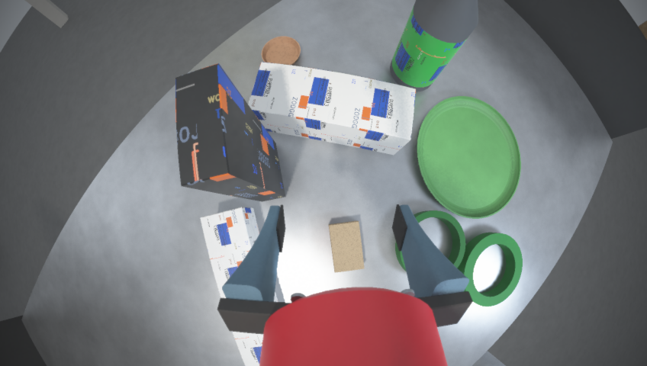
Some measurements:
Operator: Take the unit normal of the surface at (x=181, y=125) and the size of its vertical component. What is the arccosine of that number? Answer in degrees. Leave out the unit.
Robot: 0
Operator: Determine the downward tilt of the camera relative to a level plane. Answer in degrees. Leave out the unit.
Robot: 84
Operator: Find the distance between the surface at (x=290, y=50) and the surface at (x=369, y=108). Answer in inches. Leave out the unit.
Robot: 7.0
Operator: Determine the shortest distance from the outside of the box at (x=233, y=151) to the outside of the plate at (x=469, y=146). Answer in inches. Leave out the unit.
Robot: 7.0
